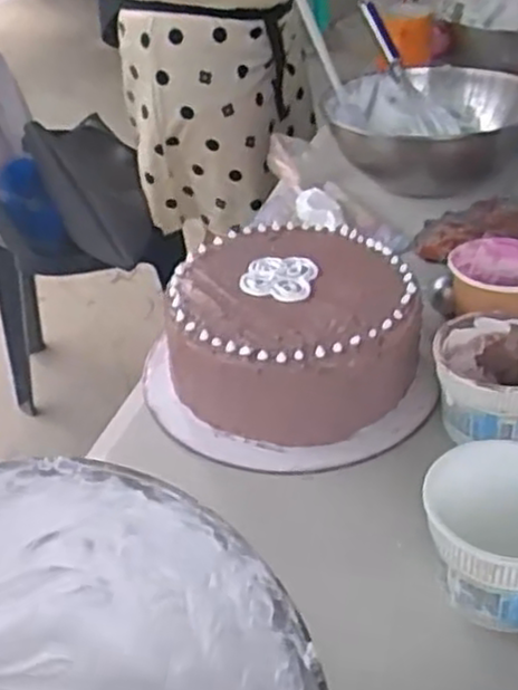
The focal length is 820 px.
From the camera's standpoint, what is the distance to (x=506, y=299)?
0.614 metres

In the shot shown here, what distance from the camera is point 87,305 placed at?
210.7cm

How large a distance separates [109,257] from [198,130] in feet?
1.001

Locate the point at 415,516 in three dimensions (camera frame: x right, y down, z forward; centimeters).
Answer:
(10.6, 11.5, 56.0)

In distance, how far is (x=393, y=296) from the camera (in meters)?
0.620

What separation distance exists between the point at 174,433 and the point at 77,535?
20.3 cm

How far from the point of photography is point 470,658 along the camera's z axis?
476mm

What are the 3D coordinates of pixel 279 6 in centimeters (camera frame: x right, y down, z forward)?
(3.3, -53.8, 129.0)

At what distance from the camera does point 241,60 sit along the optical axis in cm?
130.0

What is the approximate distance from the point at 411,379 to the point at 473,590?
214mm

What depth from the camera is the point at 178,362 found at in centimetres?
62.5

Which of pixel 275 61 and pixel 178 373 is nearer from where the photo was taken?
pixel 178 373

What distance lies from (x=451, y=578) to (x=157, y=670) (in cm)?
17.1

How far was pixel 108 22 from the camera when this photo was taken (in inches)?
54.18

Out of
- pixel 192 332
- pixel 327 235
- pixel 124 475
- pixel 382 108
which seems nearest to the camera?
pixel 124 475

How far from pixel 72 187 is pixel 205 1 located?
439 millimetres

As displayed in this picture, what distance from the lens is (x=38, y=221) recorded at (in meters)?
1.526

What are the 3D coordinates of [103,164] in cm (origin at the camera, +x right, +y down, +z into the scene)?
(-30.4, -35.2, 158.9)

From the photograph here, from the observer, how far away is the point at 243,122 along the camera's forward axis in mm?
1348

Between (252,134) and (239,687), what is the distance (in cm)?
106.3

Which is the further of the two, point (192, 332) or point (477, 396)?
point (192, 332)

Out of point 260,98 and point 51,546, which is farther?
point 260,98

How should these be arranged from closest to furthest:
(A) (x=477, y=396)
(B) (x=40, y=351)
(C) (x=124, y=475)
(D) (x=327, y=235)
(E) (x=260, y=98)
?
(C) (x=124, y=475) < (A) (x=477, y=396) < (D) (x=327, y=235) < (E) (x=260, y=98) < (B) (x=40, y=351)
